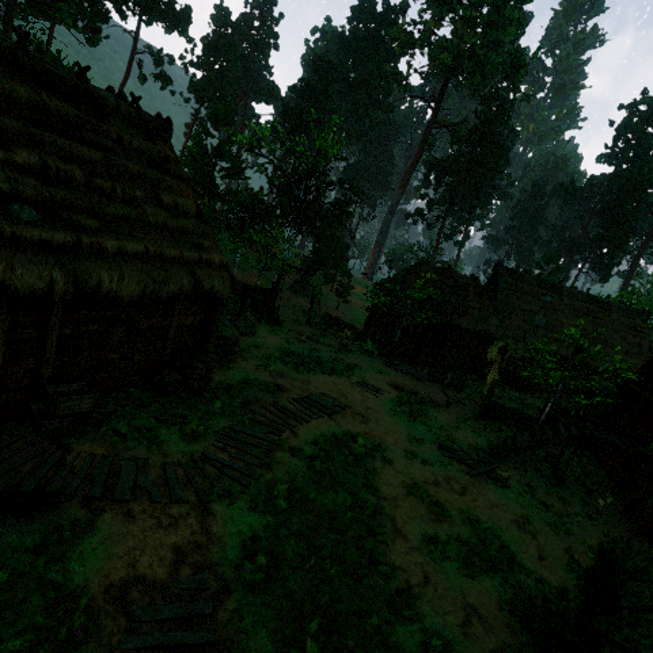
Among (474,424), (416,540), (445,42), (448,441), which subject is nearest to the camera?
(416,540)

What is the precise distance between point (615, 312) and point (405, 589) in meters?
33.7

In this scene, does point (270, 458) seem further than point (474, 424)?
No

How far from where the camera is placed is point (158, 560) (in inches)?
280

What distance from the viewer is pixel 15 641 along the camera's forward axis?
5.07 meters

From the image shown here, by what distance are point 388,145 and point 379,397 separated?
61.2 meters

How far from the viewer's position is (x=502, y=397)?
26061 millimetres

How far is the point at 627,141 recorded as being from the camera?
209 feet

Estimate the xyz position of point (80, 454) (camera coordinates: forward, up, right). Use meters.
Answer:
(8.99, -2.74, -5.24)

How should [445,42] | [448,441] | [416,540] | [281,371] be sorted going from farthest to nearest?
[445,42], [281,371], [448,441], [416,540]

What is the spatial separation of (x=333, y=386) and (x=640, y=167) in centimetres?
6755

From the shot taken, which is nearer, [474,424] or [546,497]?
[546,497]

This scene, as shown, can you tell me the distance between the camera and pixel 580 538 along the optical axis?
1273 cm

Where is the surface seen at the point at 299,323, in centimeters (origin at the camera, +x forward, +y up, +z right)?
(2910, 6, -185)

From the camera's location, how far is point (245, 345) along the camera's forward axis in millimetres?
19585

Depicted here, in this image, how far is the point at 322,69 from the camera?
58.2 m

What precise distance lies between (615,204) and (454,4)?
33907mm

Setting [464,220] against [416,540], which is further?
[464,220]

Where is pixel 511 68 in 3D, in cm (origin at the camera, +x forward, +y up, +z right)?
(5735, 3208, 2310)

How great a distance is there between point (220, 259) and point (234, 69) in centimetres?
5549

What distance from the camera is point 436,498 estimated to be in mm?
12110

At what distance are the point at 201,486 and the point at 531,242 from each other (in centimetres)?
7277

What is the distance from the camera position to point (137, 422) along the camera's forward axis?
1077 cm
